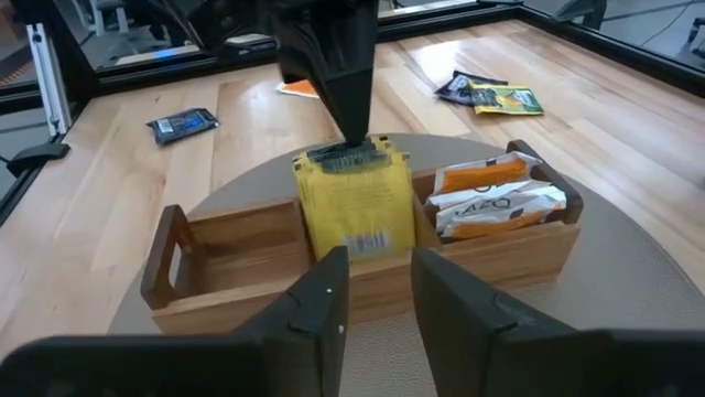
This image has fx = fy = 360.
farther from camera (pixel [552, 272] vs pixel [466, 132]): pixel [466, 132]
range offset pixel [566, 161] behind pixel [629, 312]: 11 centimeters
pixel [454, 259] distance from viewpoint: 20 centimeters
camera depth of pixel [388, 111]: 43 centimeters
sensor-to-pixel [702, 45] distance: 234 centimeters
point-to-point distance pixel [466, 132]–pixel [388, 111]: 10 centimeters
